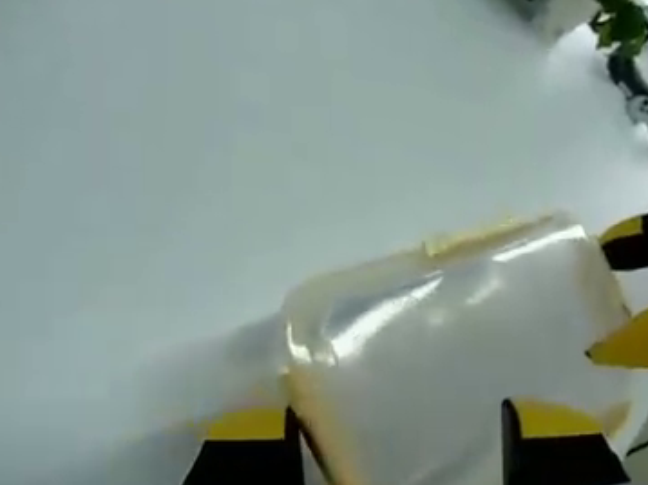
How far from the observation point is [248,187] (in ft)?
0.670

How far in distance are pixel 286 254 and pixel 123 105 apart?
13.3cm

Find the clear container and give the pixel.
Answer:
(442, 370)

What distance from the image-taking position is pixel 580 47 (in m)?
0.556

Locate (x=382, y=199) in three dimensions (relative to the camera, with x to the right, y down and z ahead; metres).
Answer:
(0.036, -0.026, 0.231)

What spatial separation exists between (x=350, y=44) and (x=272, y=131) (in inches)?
4.79

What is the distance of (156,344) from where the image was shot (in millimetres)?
158

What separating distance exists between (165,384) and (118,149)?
4.83 inches

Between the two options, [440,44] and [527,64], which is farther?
[527,64]

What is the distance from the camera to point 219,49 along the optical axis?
0.774 ft

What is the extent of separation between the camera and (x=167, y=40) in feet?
0.736

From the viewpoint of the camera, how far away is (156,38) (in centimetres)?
22.2

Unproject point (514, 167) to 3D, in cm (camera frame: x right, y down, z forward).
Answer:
(16.1, -6.5, 29.5)

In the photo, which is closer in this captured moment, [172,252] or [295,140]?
[172,252]

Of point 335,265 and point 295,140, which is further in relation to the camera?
point 295,140

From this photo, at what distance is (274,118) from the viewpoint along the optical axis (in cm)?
22.8

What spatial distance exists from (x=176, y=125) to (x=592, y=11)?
1.893 feet

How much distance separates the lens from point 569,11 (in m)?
0.407
